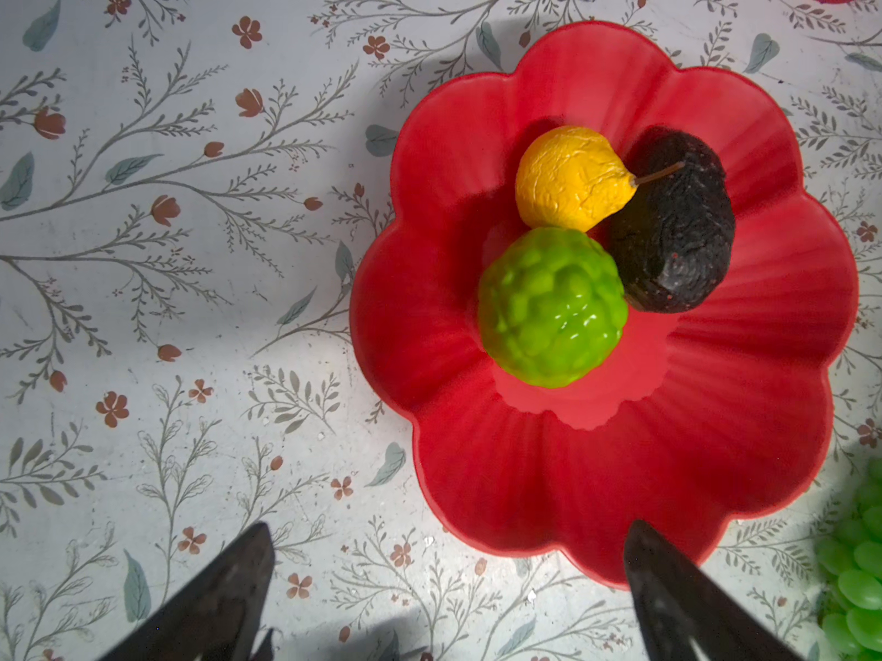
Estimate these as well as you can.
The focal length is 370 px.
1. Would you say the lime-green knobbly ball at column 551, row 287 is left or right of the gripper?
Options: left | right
right
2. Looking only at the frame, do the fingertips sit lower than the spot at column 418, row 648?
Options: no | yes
no
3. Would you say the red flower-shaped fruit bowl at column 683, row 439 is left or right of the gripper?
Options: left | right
right
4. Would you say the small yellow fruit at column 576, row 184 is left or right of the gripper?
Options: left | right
right
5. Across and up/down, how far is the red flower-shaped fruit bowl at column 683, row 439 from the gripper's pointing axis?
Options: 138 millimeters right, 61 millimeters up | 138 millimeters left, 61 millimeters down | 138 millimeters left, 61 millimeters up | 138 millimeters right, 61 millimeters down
138 millimeters right, 61 millimeters down
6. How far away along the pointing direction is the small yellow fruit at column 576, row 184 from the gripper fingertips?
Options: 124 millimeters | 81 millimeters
124 millimeters
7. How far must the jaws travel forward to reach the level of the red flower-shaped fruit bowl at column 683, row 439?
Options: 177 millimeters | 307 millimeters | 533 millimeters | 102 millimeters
102 millimeters
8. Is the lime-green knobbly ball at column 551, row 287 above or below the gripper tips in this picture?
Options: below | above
above
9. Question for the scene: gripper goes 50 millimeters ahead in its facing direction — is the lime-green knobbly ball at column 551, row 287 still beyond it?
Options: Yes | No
Yes
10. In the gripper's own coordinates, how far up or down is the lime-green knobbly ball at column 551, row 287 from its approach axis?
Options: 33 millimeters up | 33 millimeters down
33 millimeters up
